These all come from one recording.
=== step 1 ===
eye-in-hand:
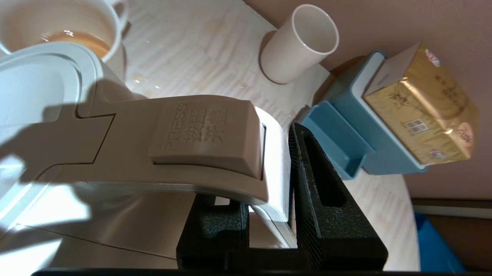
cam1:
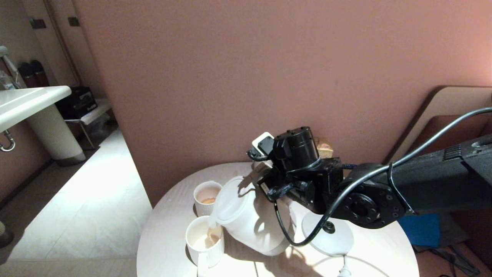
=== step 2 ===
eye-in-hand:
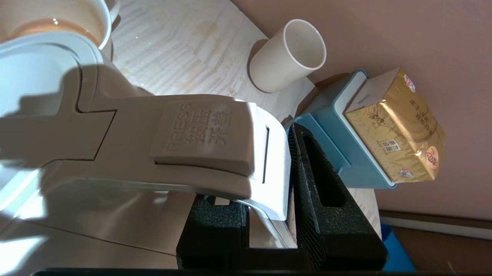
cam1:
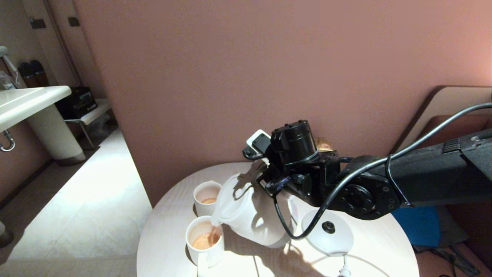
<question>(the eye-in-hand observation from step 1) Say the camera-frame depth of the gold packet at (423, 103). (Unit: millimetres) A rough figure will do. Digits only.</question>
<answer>289</answer>
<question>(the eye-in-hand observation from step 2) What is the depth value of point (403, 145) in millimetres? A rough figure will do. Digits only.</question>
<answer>320</answer>
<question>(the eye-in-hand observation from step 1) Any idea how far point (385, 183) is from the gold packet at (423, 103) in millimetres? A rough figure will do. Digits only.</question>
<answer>202</answer>
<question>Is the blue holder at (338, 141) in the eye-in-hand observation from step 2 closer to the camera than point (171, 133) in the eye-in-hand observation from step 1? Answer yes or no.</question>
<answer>no</answer>
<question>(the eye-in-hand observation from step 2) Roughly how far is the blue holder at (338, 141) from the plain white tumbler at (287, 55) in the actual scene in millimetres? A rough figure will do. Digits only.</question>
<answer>153</answer>
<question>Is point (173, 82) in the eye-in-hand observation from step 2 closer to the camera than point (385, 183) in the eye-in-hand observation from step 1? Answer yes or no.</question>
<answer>yes</answer>
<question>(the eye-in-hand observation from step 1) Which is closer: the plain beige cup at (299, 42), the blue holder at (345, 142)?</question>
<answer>plain beige cup</answer>
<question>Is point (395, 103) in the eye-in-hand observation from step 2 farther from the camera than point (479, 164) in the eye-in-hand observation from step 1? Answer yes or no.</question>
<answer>no</answer>
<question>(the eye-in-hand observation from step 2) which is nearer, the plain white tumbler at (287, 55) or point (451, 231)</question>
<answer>plain white tumbler at (287, 55)</answer>
